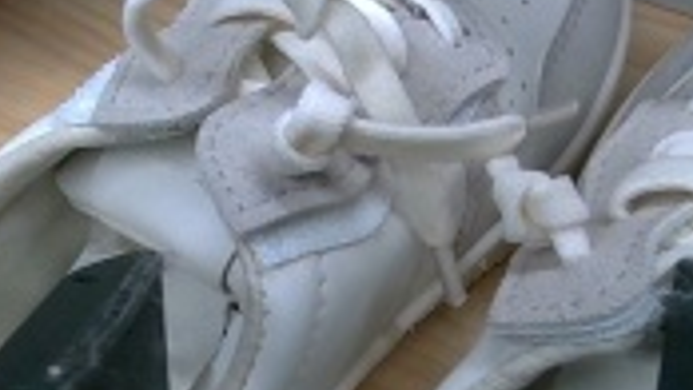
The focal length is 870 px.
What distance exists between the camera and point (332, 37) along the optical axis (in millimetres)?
113

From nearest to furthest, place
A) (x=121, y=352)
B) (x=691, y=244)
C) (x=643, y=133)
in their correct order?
(x=121, y=352) → (x=691, y=244) → (x=643, y=133)

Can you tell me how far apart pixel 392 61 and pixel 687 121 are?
0.048 meters

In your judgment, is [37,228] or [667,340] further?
[37,228]

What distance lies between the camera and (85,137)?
0.418 ft

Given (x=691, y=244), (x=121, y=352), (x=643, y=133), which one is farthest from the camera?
(x=643, y=133)

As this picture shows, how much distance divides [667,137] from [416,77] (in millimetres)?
39

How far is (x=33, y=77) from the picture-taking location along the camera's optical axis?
209 mm

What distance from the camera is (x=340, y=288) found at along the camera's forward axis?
0.119 m

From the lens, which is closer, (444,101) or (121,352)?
(121,352)

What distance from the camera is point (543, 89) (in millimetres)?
143

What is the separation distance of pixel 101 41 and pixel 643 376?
155mm

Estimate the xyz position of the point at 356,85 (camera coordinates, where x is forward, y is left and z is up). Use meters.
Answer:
(0.115, -0.001, 0.014)

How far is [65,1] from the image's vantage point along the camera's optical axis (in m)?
0.218

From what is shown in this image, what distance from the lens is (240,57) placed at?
0.125 m

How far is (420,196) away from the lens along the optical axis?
0.123m

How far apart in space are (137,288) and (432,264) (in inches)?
2.27

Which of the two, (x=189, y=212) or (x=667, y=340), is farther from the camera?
(x=189, y=212)

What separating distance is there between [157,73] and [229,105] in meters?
0.013

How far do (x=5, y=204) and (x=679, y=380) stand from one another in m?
0.101

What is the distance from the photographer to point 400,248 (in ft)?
0.414

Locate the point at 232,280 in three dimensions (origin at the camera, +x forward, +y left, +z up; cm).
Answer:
(11.7, 1.5, -1.2)

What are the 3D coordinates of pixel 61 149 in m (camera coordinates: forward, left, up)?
(0.129, 0.042, 0.007)
